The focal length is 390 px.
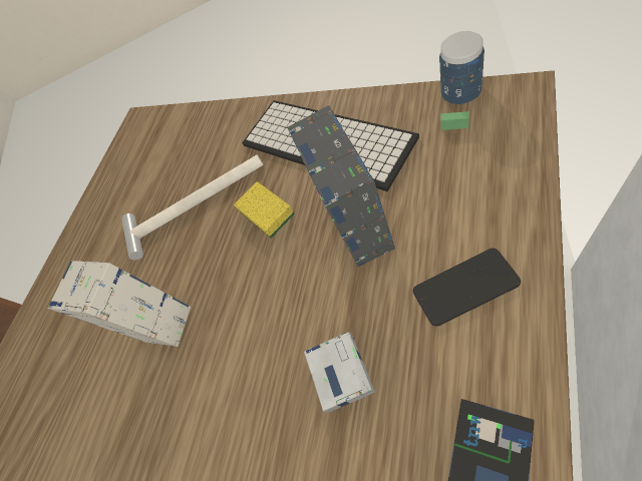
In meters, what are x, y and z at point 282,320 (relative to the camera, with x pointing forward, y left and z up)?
(0.640, 0.064, -0.132)

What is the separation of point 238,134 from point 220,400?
22.34 inches

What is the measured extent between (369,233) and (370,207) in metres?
0.062

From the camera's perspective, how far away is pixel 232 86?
8.226ft

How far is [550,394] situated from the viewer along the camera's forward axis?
1.587ft

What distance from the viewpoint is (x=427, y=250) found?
0.620m

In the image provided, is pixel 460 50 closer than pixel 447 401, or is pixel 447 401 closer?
pixel 447 401

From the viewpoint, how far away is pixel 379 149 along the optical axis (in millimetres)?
722

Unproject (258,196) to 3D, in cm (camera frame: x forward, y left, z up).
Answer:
(74.1, 12.0, 8.3)

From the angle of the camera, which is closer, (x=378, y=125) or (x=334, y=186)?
(x=334, y=186)

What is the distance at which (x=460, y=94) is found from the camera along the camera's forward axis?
2.327 ft

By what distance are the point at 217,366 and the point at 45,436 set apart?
338mm

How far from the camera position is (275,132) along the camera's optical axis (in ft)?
2.733

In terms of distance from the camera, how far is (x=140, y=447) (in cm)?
61.3

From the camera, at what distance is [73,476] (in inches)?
24.57

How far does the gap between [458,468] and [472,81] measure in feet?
2.004

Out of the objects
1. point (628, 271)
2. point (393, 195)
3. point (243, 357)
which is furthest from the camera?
point (628, 271)
